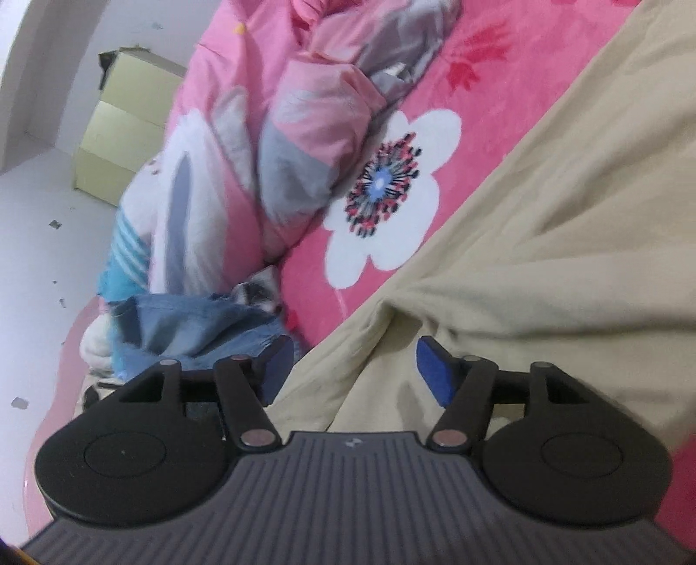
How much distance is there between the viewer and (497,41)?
0.279 m

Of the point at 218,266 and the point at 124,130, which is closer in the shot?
the point at 218,266

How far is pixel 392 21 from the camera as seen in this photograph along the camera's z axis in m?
0.368

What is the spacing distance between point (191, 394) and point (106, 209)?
2.540 meters

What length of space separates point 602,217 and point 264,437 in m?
0.174

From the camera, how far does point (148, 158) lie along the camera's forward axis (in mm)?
1757

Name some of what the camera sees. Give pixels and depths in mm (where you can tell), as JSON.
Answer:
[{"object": "jeans", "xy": [195, 326], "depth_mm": 362}, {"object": "white flower", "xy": [391, 186], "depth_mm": 351}, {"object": "beige garment", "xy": [543, 244]}]

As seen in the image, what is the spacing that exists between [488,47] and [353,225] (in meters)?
0.275

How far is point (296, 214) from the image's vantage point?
463 millimetres

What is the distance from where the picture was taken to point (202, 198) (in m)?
0.444

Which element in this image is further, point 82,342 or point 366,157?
point 82,342

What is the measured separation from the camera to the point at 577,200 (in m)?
0.141

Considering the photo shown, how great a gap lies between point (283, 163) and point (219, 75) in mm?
249

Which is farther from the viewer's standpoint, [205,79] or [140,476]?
[205,79]

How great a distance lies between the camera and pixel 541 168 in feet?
0.609

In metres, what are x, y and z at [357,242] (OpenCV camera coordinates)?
(0.004, -0.028, 0.371)

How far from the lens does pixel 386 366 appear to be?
20.4cm

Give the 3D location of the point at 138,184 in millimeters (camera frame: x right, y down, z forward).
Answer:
(-492, -186, 608)
